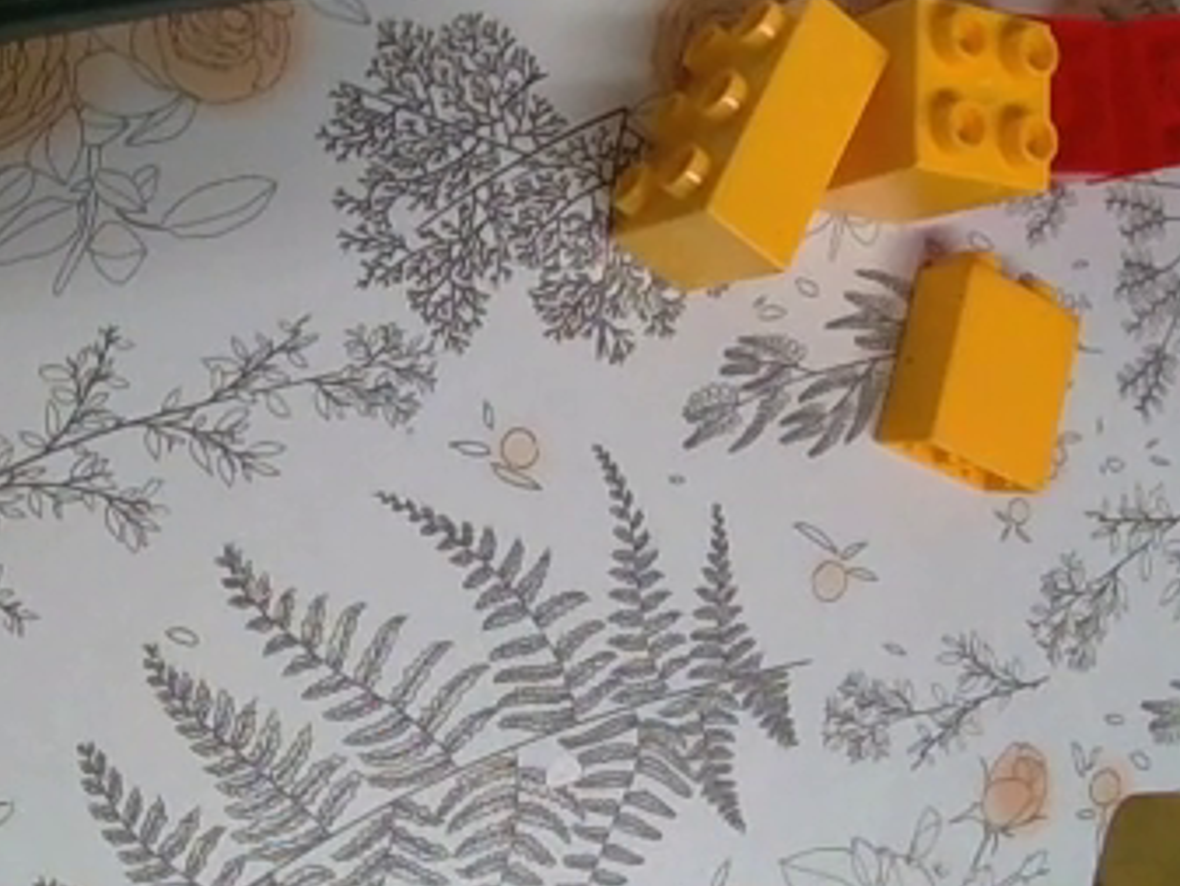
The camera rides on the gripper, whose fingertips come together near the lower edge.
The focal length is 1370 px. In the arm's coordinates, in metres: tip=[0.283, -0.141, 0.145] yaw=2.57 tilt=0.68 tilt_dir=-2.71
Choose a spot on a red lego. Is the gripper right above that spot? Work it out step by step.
Red lego: at (1178, 85)
Going straight down, the gripper lands at: (82, 677)
Gap right in the picture ≈ 0.222 m
Gap up in the picture ≈ 0.110 m
Picture right, in the arm's axes = (cos(yaw), sin(yaw)) = (cos(2.57), sin(2.57)) = (-0.841, 0.541)
Picture up, in the arm's axes = (-sin(yaw), cos(yaw)) = (-0.541, -0.841)
Move = gap right × picture right + gap up × picture up = 0.222 × (-0.841, 0.541) + 0.110 × (-0.541, -0.841) = (-0.246, 0.028) m
Goal = tip + move = (0.283, -0.141) + (-0.246, 0.028) = (0.037, -0.113) m
Length of the move = √((-0.246)² + 0.028²) = 0.248 m
Lined up (within 0.02 m)? 0.248 ≥ 0.02, so no
